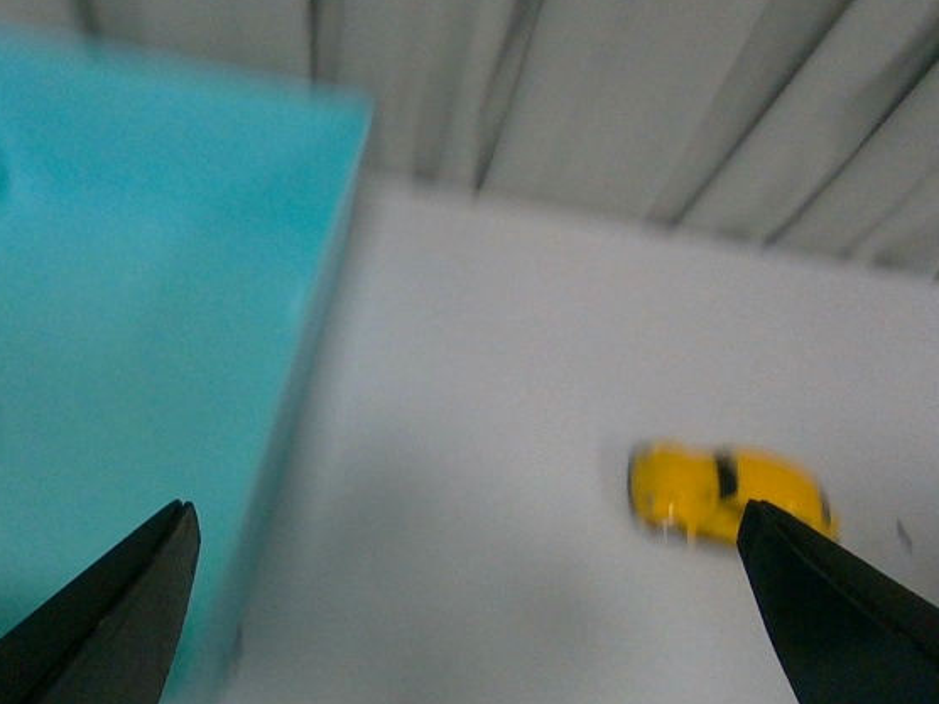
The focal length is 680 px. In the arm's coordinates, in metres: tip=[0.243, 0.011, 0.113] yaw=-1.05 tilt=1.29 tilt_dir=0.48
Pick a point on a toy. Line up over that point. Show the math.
Toy: at (723, 490)
Going straight down, the gripper lands: below the picture
Gap right in the picture ≈ 0.175 m
Gap up in the picture ≈ 0.124 m
Picture right, in the arm's axes = (cos(yaw), sin(yaw)) = (cos(-1.05), sin(-1.05)) = (0.498, -0.867)
Picture up, in the arm's axes = (-sin(yaw), cos(yaw)) = (0.867, 0.498)
Move = gap right × picture right + gap up × picture up = 0.175 × (0.498, -0.867) + 0.124 × (0.867, 0.498) = (0.195, -0.090) m
Target = tip + move = (0.243, 0.011) + (0.195, -0.090) = (0.438, -0.079) m
Distance to move = √(0.195² + (-0.090)²) = 0.215 m
Lined up already (within 0.02 m)? 0.215 ≥ 0.02, so no
